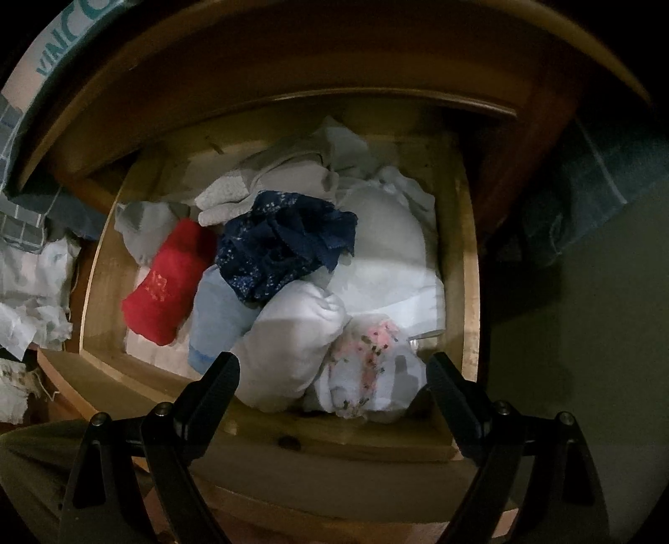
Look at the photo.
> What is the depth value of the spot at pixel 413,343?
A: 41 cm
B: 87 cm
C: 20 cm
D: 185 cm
C
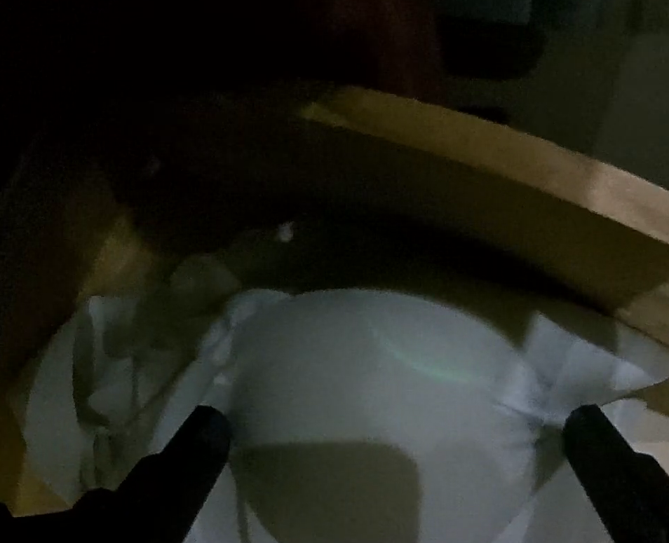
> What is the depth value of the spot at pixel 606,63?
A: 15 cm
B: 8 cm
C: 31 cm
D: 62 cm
A
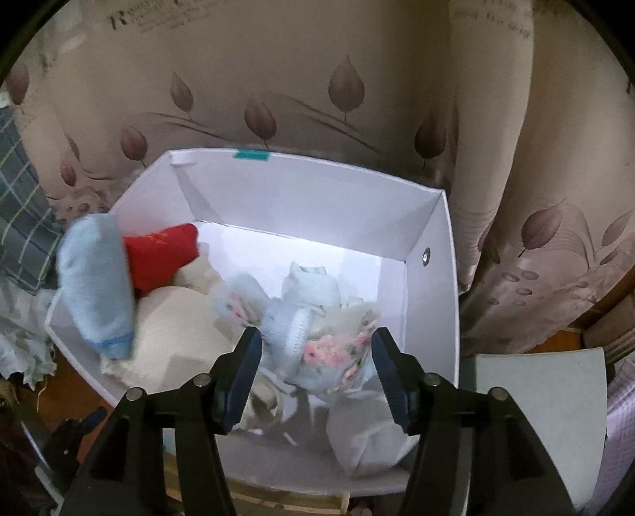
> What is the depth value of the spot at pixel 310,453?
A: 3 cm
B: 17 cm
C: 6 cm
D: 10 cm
B
